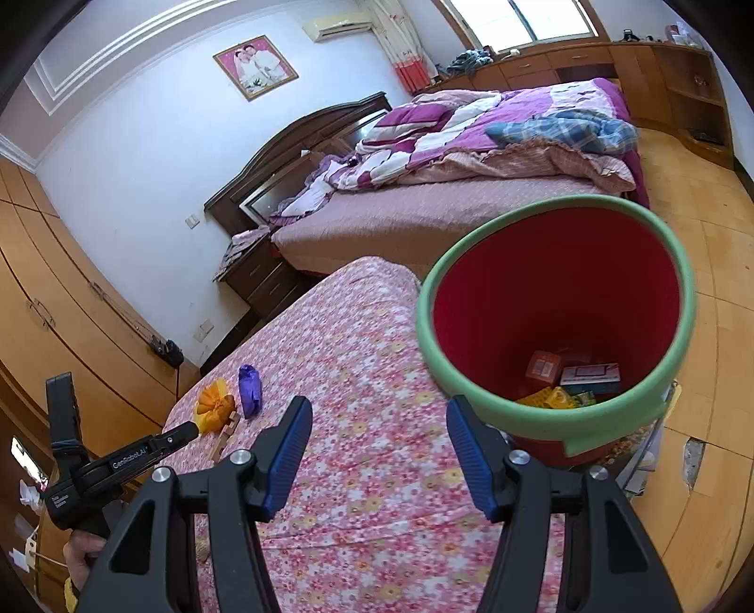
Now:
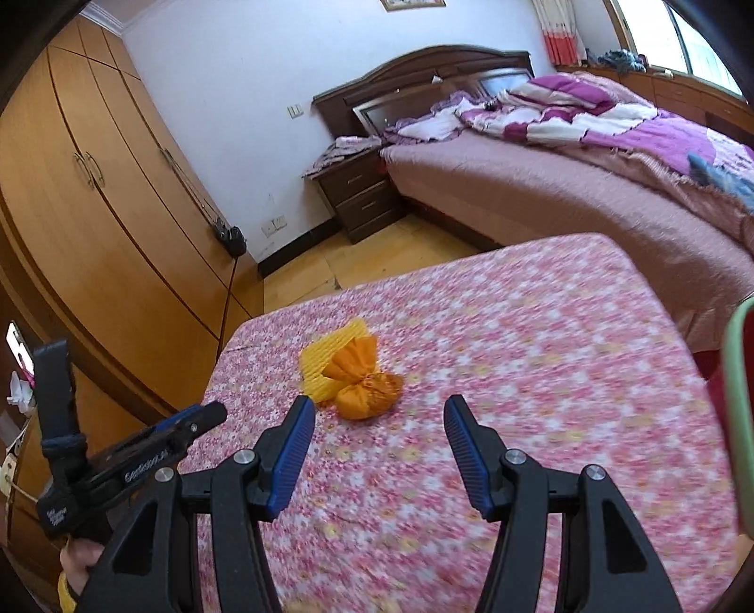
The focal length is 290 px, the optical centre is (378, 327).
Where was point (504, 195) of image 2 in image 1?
[359, 244]
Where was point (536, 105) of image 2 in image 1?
[386, 145]
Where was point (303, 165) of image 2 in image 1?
[212, 269]
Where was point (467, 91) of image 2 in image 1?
[333, 153]
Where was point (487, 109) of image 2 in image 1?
[350, 165]
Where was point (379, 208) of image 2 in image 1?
[285, 288]
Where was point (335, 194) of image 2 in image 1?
[243, 288]
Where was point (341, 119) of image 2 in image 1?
[233, 217]
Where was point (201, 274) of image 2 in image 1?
[150, 387]
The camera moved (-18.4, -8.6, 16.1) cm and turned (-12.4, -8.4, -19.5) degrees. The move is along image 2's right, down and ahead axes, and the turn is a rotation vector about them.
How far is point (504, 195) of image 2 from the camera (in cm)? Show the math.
Match in image 1: (359, 244)
Lens distortion: too large to triangulate
Depth by eye ≈ 80.0 cm
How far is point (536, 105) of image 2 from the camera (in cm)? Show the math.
Match in image 1: (386, 145)
Lens distortion: too large to triangulate
Depth by eye ≈ 100.6 cm
